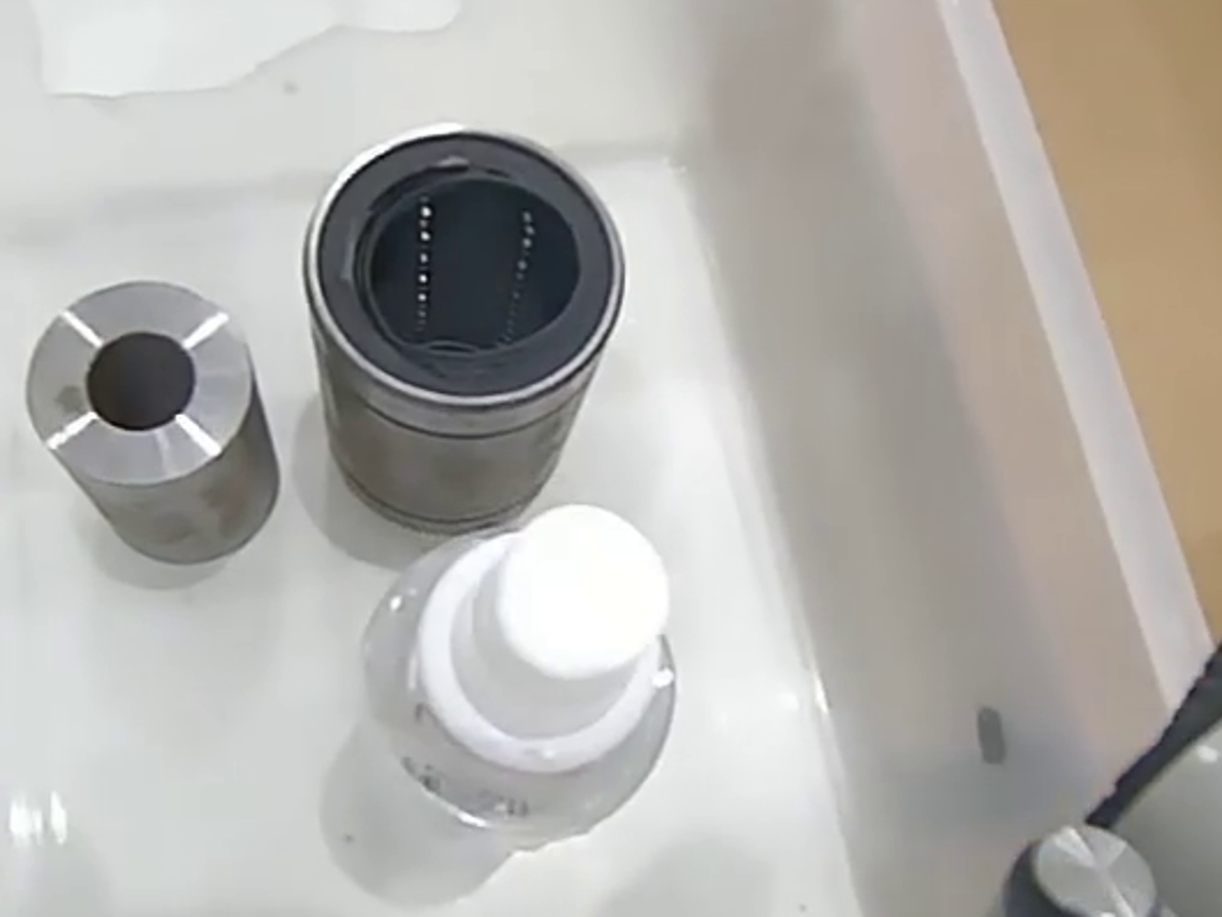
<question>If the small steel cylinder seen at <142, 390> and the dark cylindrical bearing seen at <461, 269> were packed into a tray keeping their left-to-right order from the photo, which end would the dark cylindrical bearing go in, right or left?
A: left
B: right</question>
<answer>B</answer>
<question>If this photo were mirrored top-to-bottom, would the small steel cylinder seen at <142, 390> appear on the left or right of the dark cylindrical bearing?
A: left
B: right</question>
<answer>A</answer>
